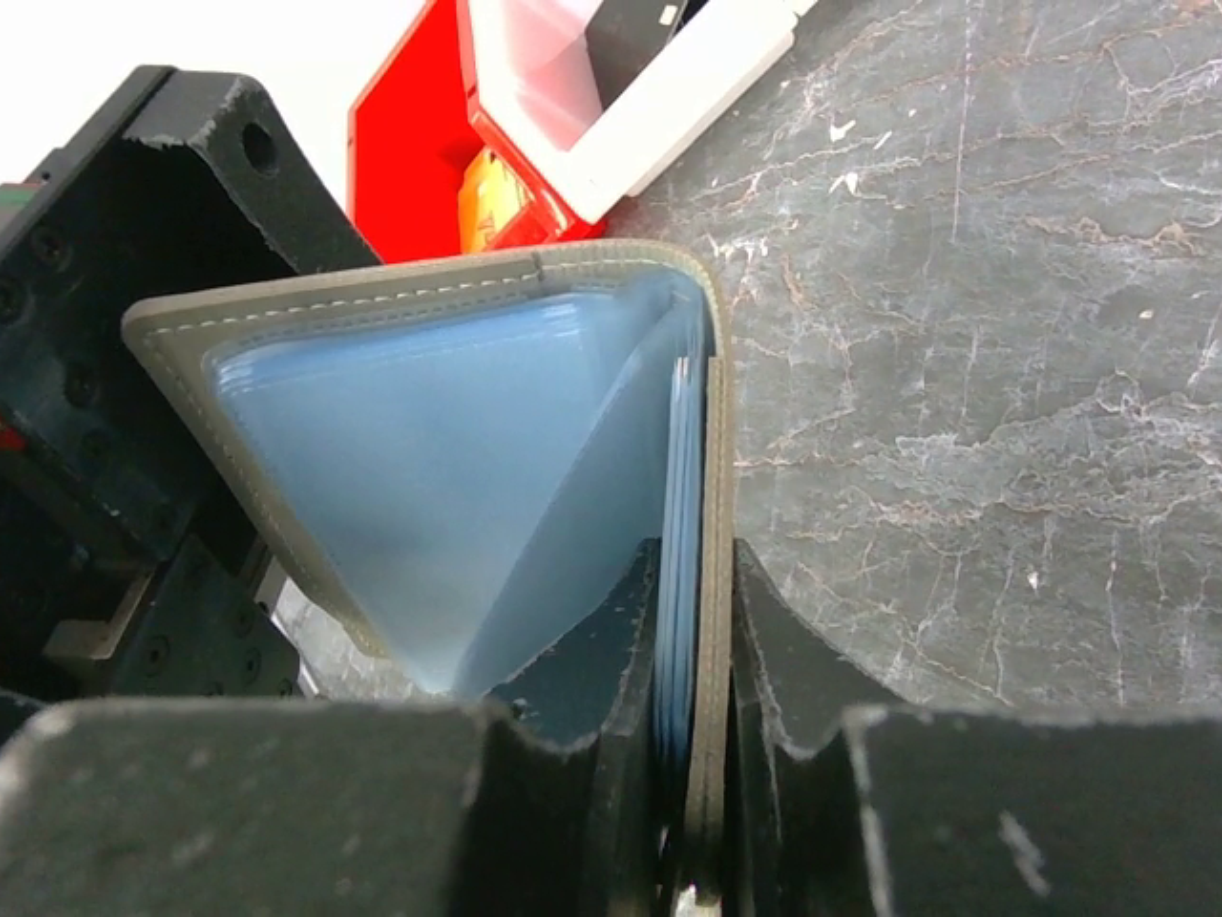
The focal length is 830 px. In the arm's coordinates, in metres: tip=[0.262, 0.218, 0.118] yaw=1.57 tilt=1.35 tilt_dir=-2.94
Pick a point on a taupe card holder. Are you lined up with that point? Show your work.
Taupe card holder: pixel (367, 386)
Going straight down, the gripper lands at: (695, 553)
Offset right in the image: about -0.013 m
Offset up in the image: about 0.016 m
Image right, in the arm's axes = (cos(yaw), sin(yaw)) = (cos(1.57), sin(1.57)) = (0.001, 1.000)
Image up, in the arm's axes = (-sin(yaw), cos(yaw)) = (-1.000, 0.001)
Move = offset right * image right + offset up * image up = -0.013 * (0.001, 1.000) + 0.016 * (-1.000, 0.001) = (-0.016, -0.013) m
New position = tip + move = (0.262, 0.218) + (-0.016, -0.013) = (0.246, 0.205) m
Length of the move = sqrt((-0.016)^2 + (-0.013)^2) = 0.021 m
Lined up (within 0.02 m)? 0.021 >= 0.02, so no
